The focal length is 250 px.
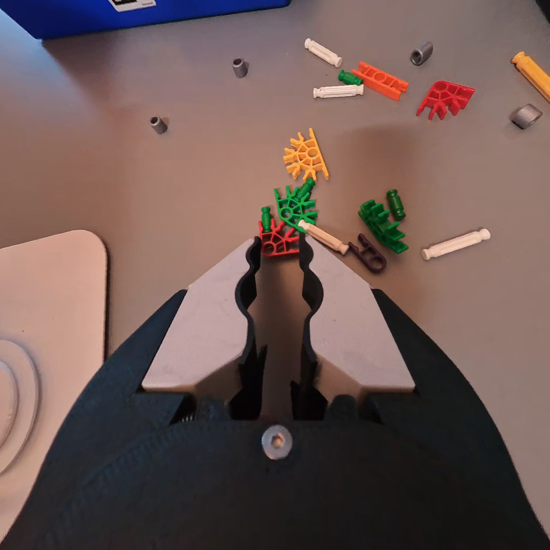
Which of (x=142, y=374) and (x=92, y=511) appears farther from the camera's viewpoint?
(x=142, y=374)

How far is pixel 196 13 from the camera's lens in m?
0.210

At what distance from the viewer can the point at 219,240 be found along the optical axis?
16.8 centimetres

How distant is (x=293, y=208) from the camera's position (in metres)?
0.154

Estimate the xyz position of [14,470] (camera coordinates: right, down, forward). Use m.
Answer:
(-0.156, 0.116, 0.162)

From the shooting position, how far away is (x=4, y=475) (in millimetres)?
162

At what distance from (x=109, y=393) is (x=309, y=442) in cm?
4.8

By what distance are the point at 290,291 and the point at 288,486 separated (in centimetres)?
11.0

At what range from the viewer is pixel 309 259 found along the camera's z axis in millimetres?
115

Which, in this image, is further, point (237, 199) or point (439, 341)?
point (237, 199)

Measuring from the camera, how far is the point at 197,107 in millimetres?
195

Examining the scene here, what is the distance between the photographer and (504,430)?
117mm

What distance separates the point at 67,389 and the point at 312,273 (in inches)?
6.84

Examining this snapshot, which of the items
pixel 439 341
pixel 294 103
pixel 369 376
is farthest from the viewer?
pixel 294 103

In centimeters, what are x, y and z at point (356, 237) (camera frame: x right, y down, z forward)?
(4.9, -2.3, 14.9)

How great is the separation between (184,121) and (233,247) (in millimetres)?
115

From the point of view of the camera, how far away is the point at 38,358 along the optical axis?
0.573 feet

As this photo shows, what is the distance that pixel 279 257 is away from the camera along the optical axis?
15.7 centimetres

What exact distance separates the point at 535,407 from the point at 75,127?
361mm

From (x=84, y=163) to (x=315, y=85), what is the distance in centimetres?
19.2

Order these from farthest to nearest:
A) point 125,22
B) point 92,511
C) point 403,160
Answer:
point 125,22 > point 403,160 > point 92,511

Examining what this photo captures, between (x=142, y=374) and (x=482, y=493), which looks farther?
(x=142, y=374)

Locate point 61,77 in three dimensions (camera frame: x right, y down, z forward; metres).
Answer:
(-0.201, -0.188, 0.237)
